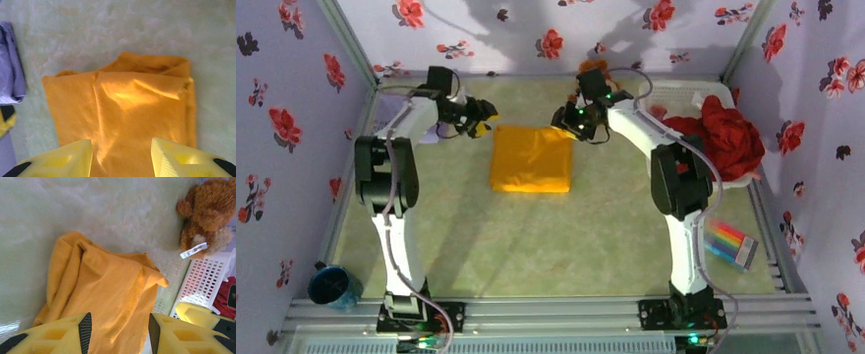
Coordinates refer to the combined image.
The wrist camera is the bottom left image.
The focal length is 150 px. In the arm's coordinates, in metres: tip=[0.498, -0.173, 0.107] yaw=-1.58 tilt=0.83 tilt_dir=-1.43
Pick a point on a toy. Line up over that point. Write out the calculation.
Toy: pixel (206, 214)
Spot straight below the gripper: (72, 280)
Gap right in the image: about 0.281 m
Gap up in the image: about 0.049 m
Image right, in the arm's axes = (cos(yaw), sin(yaw)) = (cos(-1.58), sin(-1.58)) = (-0.009, -1.000)
Image up, in the arm's axes = (-sin(yaw), cos(yaw)) = (1.000, -0.009)
Move = gap right * image right + gap up * image up = 0.281 * (-0.009, -1.000) + 0.049 * (1.000, -0.009) = (0.046, -0.281) m
Target = tip + move = (0.498, -0.173) + (0.046, -0.281) = (0.544, -0.454) m
Length of the move = sqrt(0.046^2 + (-0.281)^2) = 0.285 m
Lined up to begin with (within 0.02 m)? 0.285 >= 0.02, so no
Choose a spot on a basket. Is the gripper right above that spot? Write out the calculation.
Basket: pixel (206, 280)
Spot straight below the gripper: (72, 280)
Gap right in the image: about 0.398 m
Gap up in the image: about -0.143 m
Image right, in the arm's axes = (cos(yaw), sin(yaw)) = (cos(-1.58), sin(-1.58)) = (-0.009, -1.000)
Image up, in the arm's axes = (-sin(yaw), cos(yaw)) = (1.000, -0.009)
Move = gap right * image right + gap up * image up = 0.398 * (-0.009, -1.000) + (-0.143) * (1.000, -0.009) = (-0.147, -0.397) m
Target = tip + move = (0.498, -0.173) + (-0.147, -0.397) = (0.351, -0.570) m
Length of the move = sqrt((-0.147)^2 + (-0.397)^2) = 0.423 m
Lined up (within 0.02 m)? 0.423 >= 0.02, so no
